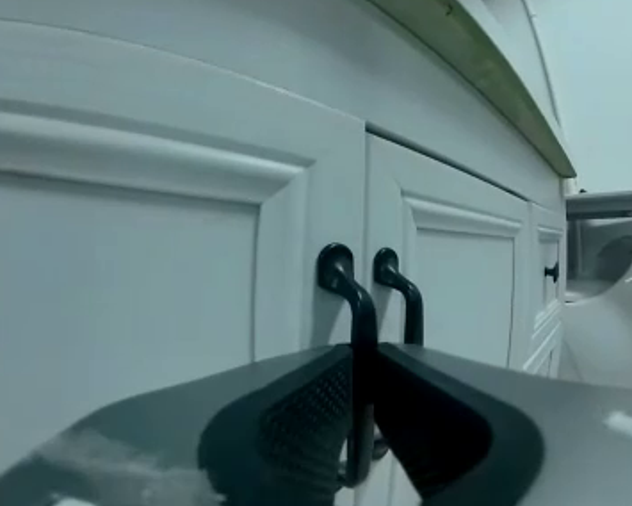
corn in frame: N.
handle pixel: column 342, row 278
